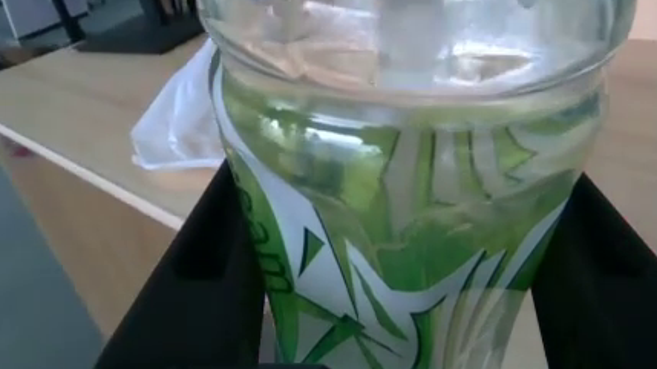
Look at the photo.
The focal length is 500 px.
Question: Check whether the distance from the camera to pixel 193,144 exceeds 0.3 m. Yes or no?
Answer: Yes.

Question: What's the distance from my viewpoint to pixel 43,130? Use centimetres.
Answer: It's about 70.6 cm away.

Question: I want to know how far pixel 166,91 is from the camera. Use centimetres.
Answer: 58.6 cm or so.

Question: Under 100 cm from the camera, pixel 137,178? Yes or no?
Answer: Yes.

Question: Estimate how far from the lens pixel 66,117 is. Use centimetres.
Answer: 73.2 cm from the camera.

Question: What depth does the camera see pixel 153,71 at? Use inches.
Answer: 32.8 in.

